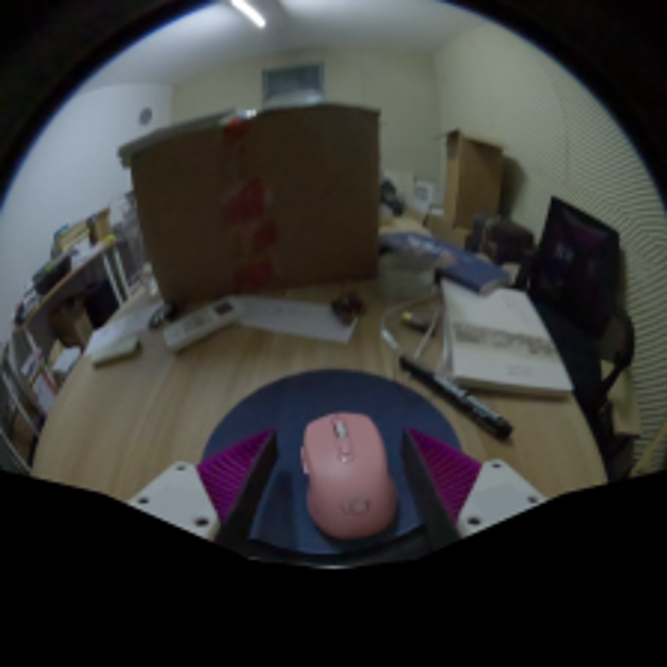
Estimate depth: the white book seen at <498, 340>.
~28.8 cm
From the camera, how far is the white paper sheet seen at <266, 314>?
~39.1 cm
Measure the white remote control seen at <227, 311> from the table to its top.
~1.8 cm
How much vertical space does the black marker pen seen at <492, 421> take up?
~1.7 cm
